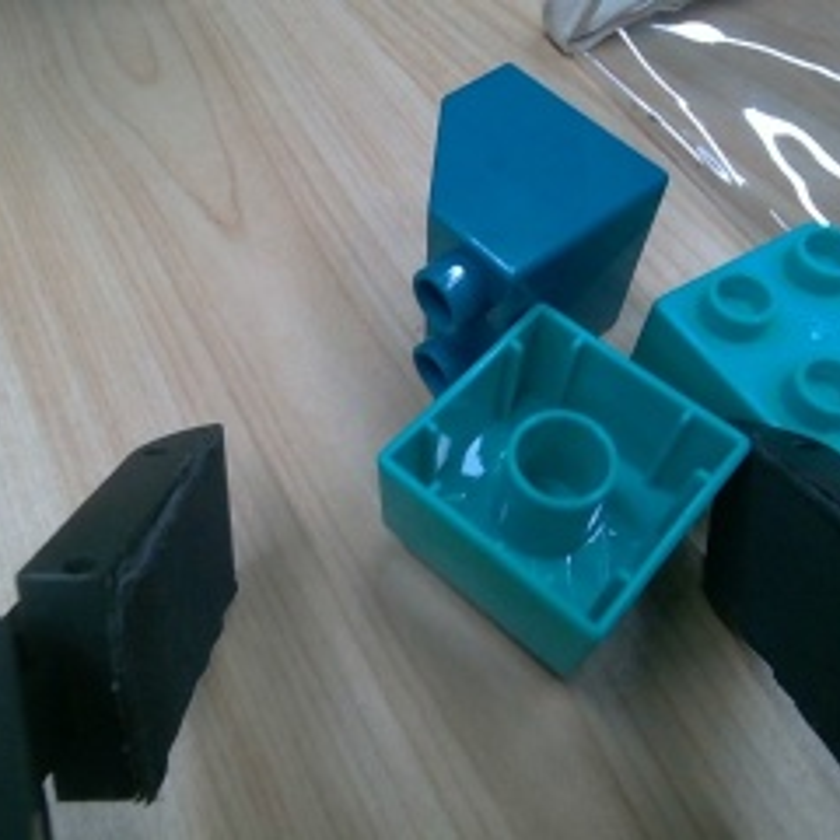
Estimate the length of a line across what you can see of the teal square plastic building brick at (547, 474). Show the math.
Actual span ≈ 3.5 cm
Edges: (459, 588), (633, 364)
Apparent span = √((633 - 459)² + (588 - 364)²) = 284 px
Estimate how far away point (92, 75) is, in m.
0.16
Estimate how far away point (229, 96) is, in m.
0.16
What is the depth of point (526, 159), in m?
0.10
